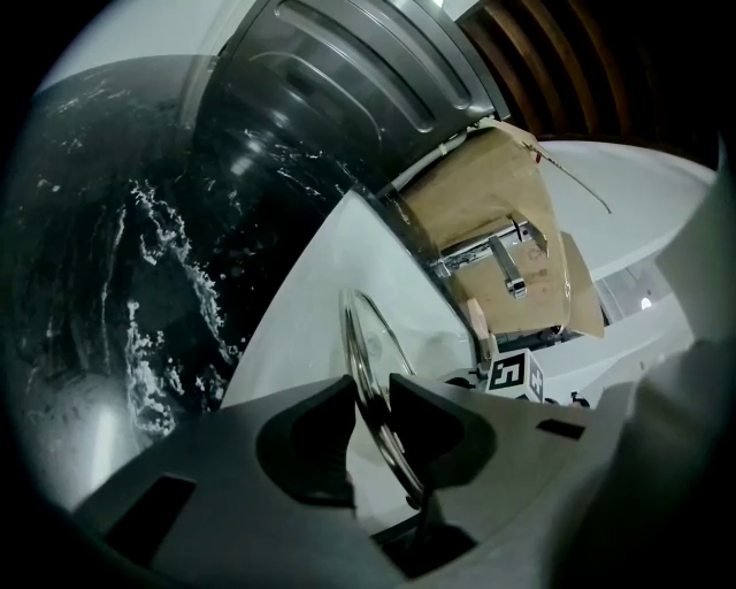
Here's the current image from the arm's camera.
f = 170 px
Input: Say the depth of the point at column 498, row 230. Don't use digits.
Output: Twenty-five centimetres
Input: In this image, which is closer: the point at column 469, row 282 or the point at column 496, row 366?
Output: The point at column 496, row 366
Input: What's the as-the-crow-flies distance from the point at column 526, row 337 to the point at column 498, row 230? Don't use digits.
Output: One hundred forty-seven centimetres
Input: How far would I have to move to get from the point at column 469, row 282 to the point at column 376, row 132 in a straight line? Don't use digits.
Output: Forty-one centimetres
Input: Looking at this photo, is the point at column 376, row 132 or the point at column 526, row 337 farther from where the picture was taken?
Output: The point at column 526, row 337
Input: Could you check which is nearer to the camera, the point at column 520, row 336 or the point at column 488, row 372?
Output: The point at column 488, row 372
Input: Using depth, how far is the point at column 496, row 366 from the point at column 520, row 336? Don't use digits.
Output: One hundred forty-six centimetres
